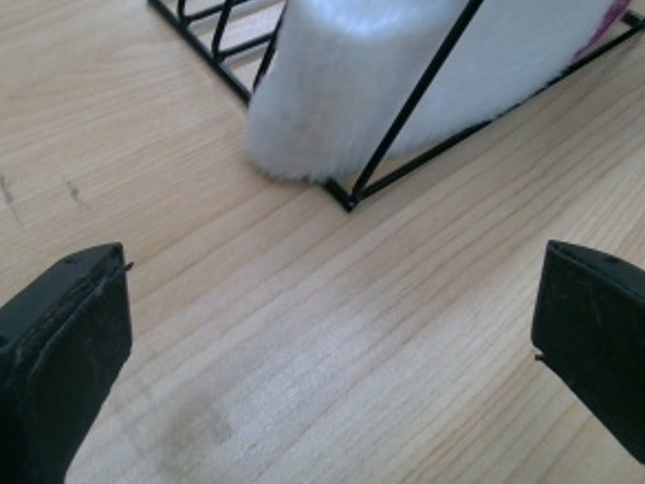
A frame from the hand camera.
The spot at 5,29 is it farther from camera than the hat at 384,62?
yes

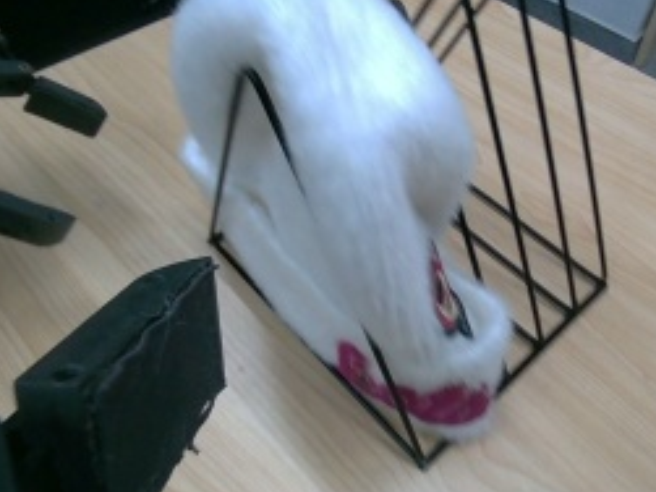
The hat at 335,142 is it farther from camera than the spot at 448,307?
no

